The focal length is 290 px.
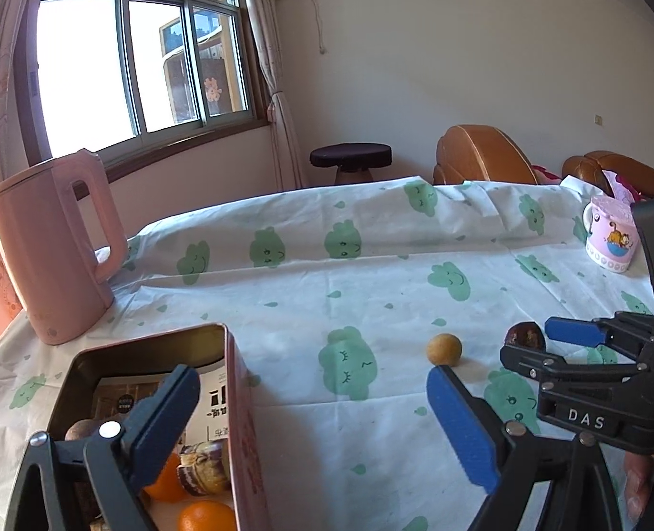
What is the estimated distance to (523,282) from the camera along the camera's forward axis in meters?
0.268

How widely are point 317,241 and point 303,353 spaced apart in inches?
6.18

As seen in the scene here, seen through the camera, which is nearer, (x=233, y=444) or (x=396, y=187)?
(x=233, y=444)

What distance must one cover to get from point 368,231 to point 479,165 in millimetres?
1072

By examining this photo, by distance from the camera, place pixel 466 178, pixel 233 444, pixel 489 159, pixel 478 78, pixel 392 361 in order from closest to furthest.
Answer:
1. pixel 233 444
2. pixel 392 361
3. pixel 489 159
4. pixel 466 178
5. pixel 478 78

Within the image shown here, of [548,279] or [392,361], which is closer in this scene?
[392,361]

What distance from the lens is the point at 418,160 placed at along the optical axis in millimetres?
2276

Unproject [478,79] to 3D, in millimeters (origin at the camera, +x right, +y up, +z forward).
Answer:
(1242, 1530, 1783)

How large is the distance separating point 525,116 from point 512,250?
95.43 inches

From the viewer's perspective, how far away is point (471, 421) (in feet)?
0.234

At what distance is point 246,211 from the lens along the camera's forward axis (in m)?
0.362

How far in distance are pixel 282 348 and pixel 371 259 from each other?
0.156 metres

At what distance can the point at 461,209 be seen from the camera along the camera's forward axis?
34.3 centimetres

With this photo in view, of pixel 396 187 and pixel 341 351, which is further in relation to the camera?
pixel 396 187

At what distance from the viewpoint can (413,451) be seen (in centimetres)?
14.3

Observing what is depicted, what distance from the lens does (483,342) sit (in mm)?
210

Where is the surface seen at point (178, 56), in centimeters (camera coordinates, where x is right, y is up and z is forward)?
(-84.8, 126.9, 123.7)

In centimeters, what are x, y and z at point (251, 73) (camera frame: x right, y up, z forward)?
(-55.1, 148.6, 183.1)

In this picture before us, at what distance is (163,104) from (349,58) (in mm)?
1523

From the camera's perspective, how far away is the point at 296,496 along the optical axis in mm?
125

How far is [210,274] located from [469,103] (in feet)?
8.071

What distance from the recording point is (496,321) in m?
0.228

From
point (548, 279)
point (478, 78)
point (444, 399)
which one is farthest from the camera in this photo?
point (478, 78)
